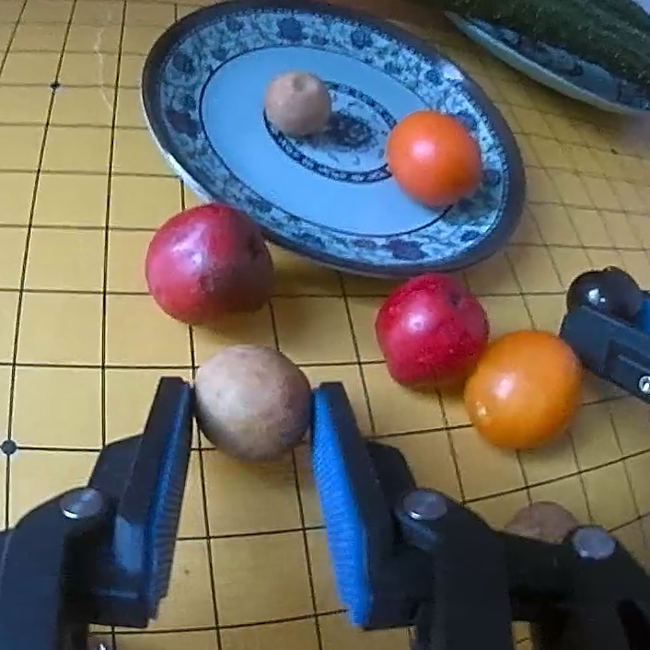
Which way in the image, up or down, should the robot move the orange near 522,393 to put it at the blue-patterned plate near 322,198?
Up
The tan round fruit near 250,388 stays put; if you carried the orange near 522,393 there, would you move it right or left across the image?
Left
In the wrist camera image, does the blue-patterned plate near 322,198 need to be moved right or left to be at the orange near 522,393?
Right
